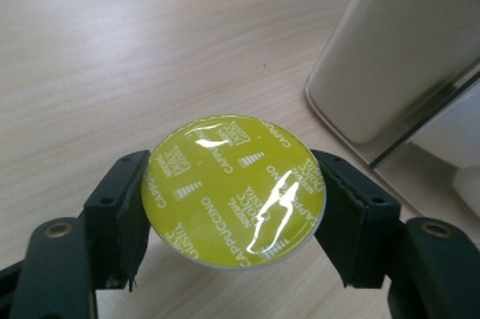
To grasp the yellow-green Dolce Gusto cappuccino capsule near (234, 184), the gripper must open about five centimetres.
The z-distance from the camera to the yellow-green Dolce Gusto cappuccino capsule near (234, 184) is eight centimetres.
